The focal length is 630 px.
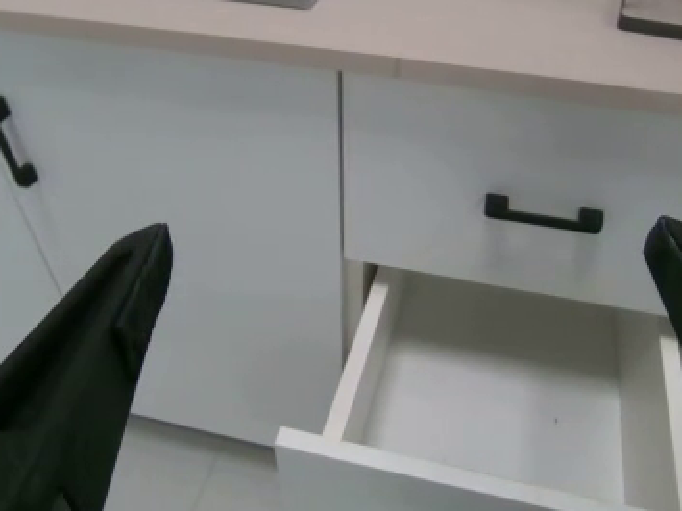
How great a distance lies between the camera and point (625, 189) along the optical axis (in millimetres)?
520

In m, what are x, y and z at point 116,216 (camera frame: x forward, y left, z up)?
(0.709, 0.249, 0.043)

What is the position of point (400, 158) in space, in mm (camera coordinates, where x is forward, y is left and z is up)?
(559, -53, 85)

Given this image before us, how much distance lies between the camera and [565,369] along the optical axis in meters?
0.757

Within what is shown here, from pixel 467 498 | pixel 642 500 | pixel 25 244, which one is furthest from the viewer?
pixel 25 244

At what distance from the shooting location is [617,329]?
78.9 centimetres

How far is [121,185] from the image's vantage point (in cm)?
67.5

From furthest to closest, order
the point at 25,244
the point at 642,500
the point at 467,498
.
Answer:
the point at 25,244, the point at 642,500, the point at 467,498

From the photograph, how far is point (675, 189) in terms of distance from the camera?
50.6 centimetres

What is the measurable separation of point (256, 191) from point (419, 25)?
0.221 m

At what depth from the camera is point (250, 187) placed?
628 millimetres

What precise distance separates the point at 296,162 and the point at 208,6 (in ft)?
0.502

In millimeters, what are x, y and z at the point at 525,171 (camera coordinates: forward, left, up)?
(535, -159, 71)

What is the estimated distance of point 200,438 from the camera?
107.1 cm

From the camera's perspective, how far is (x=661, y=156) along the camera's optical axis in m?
0.492

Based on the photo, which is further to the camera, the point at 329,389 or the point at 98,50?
the point at 329,389

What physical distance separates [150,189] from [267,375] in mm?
302

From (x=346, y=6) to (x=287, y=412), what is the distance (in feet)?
1.810

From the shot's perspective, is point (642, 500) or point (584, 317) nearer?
point (642, 500)

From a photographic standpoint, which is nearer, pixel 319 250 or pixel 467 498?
pixel 467 498

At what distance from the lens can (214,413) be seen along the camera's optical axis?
938mm

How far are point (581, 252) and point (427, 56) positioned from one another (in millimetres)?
234

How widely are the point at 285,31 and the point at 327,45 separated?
0.043 metres
